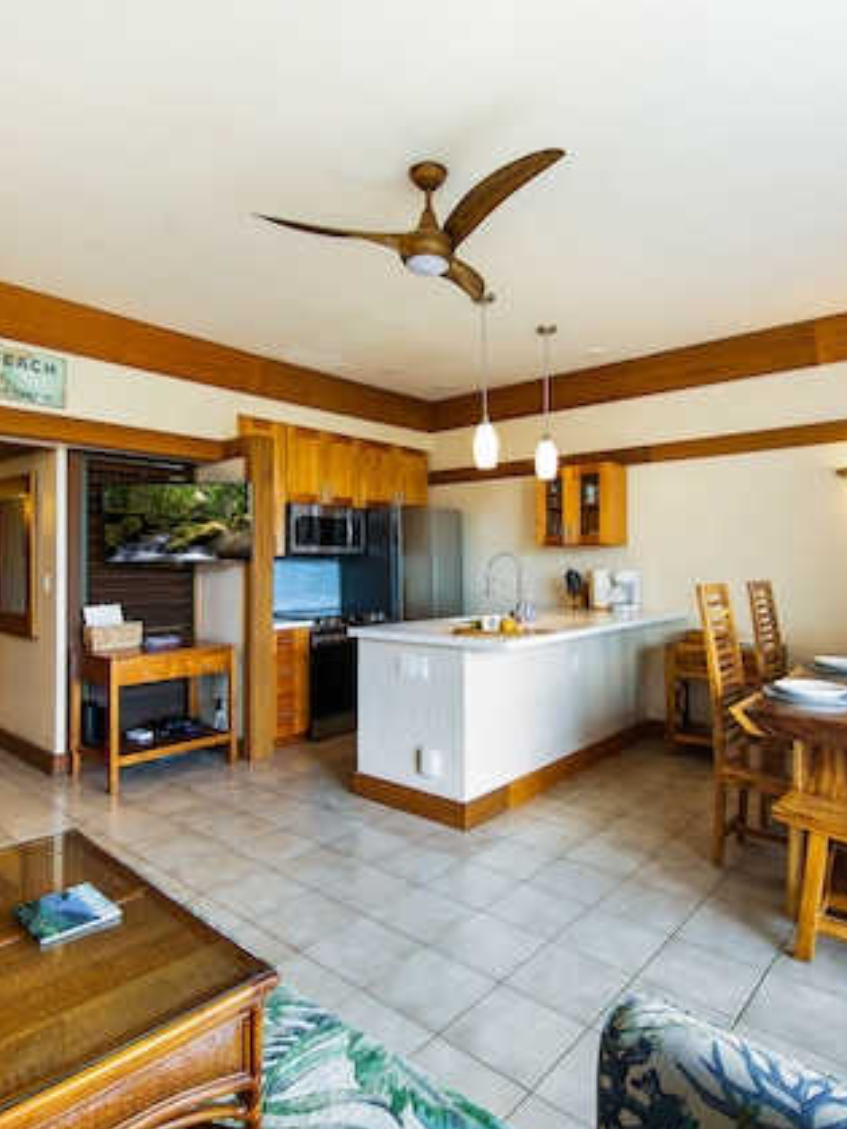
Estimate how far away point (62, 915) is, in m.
1.732
